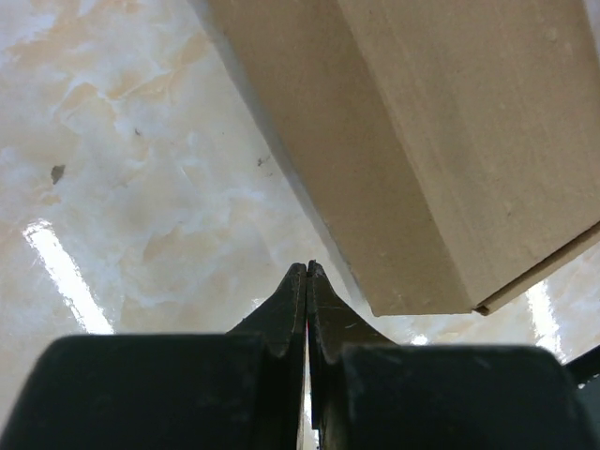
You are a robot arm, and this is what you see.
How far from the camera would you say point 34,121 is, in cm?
14.7 cm from the camera.
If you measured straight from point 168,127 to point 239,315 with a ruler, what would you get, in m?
About 0.095 m.
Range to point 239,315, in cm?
About 18.2 cm.
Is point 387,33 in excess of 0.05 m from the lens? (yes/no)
yes
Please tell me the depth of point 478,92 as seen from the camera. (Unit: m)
Somewhere near 0.135 m.
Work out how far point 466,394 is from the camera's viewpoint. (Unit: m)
It's roughly 0.031 m from the lens.
